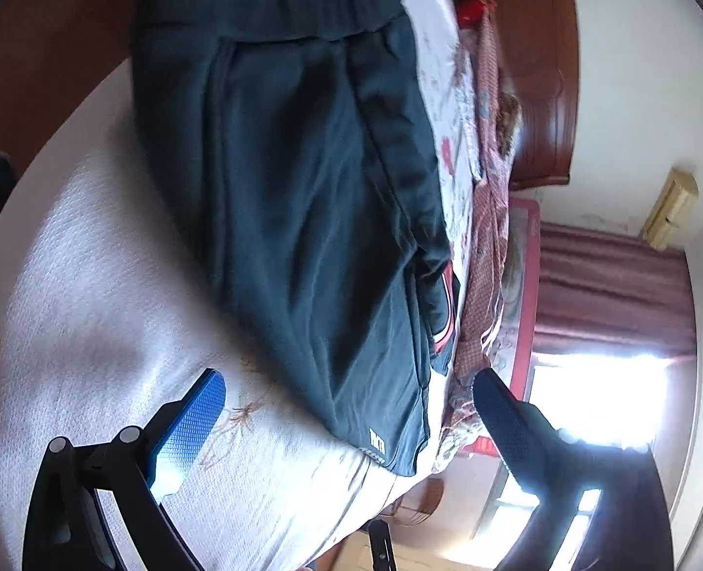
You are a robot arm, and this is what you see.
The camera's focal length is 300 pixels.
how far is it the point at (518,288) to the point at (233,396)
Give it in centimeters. The point at (518,288) and the point at (233,396) sit about 192.0 centimeters from each other.
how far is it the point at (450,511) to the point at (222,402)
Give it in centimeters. The point at (450,511) and the point at (222,402) sit about 259.6 centimeters from each other.
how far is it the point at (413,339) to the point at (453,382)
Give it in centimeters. The point at (413,339) and the point at (453,382) sit about 71.0 centimeters from each other.
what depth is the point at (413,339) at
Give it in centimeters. The range from the camera to the point at (413,339) is 38.3 centimeters.
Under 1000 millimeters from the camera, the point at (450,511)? No.
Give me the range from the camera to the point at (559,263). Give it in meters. The range from the camera to the point at (559,263) is 2.153 meters.
